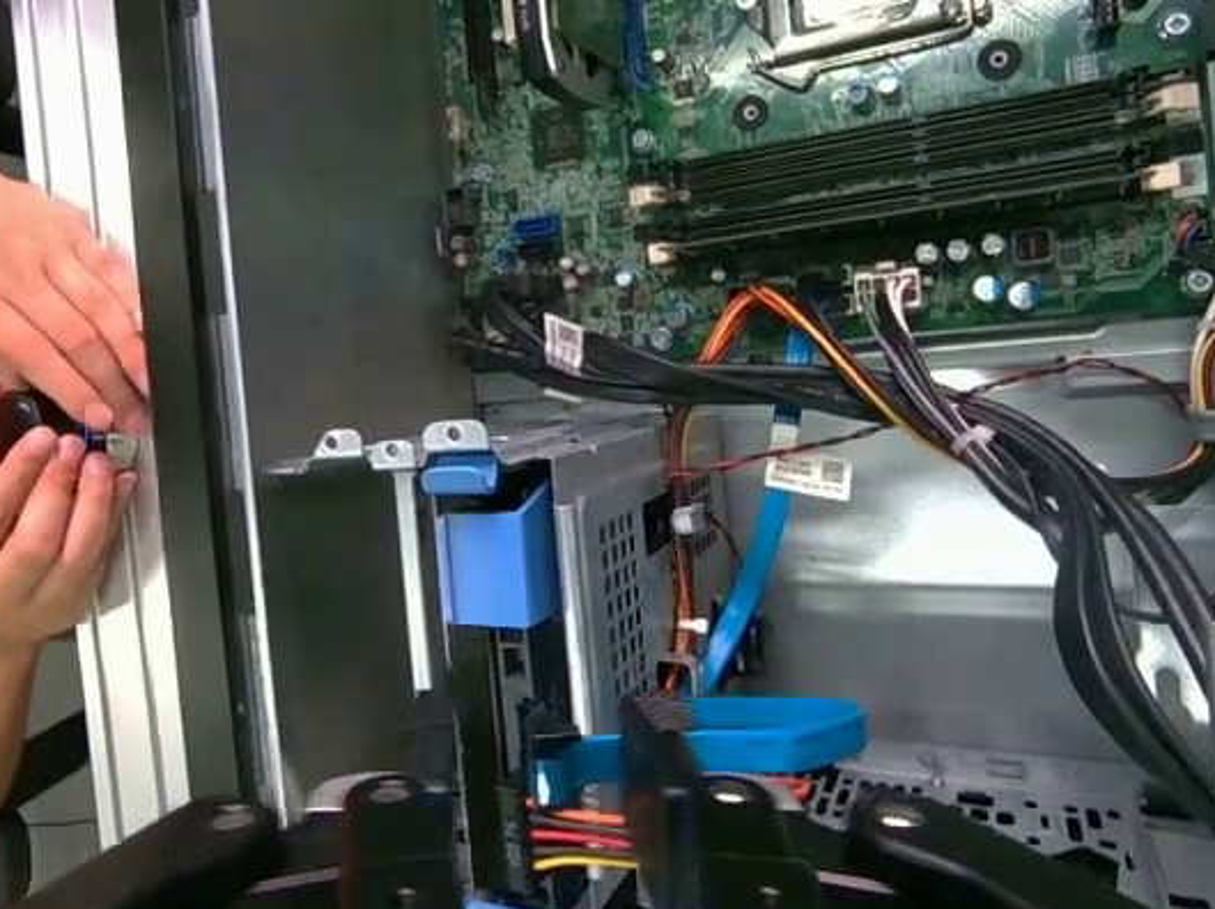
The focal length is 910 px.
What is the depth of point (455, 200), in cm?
36.4
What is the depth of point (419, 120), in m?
0.352
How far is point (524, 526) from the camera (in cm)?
20.6
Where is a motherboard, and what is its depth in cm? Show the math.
Position in the image: (814, 56)
Edge pixels: (449, 90), (1202, 59)
Apparent size = sqrt((1202 - 449)^2 + (90 - 59)^2) = 754 px
Actual size ≈ 24.5 cm
Distance = focal length * actual size / apparent size = 910 * 24.5 / 754 = 29.6 cm
